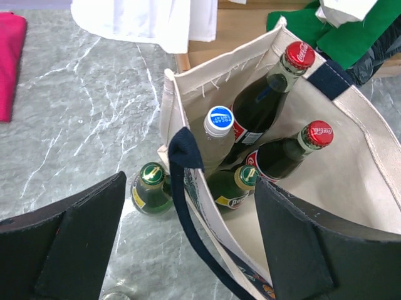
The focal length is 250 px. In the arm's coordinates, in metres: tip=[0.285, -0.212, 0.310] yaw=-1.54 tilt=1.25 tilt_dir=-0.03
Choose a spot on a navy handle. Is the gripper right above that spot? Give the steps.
Navy handle: at (185, 150)
Where the gripper would land: (161, 221)
Error right in the picture ≈ 0.003 m
Error up in the picture ≈ 0.035 m
Picture right, in the arm's axes = (cos(yaw), sin(yaw)) = (cos(-1.54), sin(-1.54)) = (0.031, -1.000)
Picture up, in the arm's axes = (-sin(yaw), cos(yaw)) = (1.000, 0.031)
Move = error right * picture right + error up * picture up = 0.003 * (0.031, -1.000) + 0.035 * (1.000, 0.031) = (0.035, -0.002) m
Goal = tip + move = (0.285, -0.212) + (0.035, -0.002) = (0.320, -0.214) m
Distance to move = sqrt(0.035^2 + (-0.002)^2) = 0.035 m
Lined up (within 0.02 m)? 0.035 >= 0.02, so no
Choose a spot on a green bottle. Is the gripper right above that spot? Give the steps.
Green bottle: at (229, 188)
Where the gripper would land: (161, 221)
Error right in the picture ≈ 0.074 m
Error up in the picture ≈ 0.031 m
Picture right, in the arm's axes = (cos(yaw), sin(yaw)) = (cos(-1.54), sin(-1.54)) = (0.031, -1.000)
Picture up, in the arm's axes = (-sin(yaw), cos(yaw)) = (1.000, 0.031)
Move = error right * picture right + error up * picture up = 0.074 * (0.031, -1.000) + 0.031 * (1.000, 0.031) = (0.033, -0.073) m
Goal = tip + move = (0.285, -0.212) + (0.033, -0.073) = (0.318, -0.285) m
Distance to move = sqrt(0.033^2 + (-0.073)^2) = 0.080 m
Lined up (within 0.02 m)? 0.080 >= 0.02, so no
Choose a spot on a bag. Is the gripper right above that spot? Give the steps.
Bag: at (351, 162)
Where the gripper would land: (161, 221)
Error right in the picture ≈ 0.214 m
Error up in the picture ≈ 0.060 m
Picture right, in the arm's axes = (cos(yaw), sin(yaw)) = (cos(-1.54), sin(-1.54)) = (0.031, -1.000)
Picture up, in the arm's axes = (-sin(yaw), cos(yaw)) = (1.000, 0.031)
Move = error right * picture right + error up * picture up = 0.214 * (0.031, -1.000) + 0.060 * (1.000, 0.031) = (0.067, -0.212) m
Goal = tip + move = (0.285, -0.212) + (0.067, -0.212) = (0.352, -0.424) m
Distance to move = sqrt(0.067^2 + (-0.212)^2) = 0.222 m
Lined up (within 0.02 m)? 0.222 >= 0.02, so no
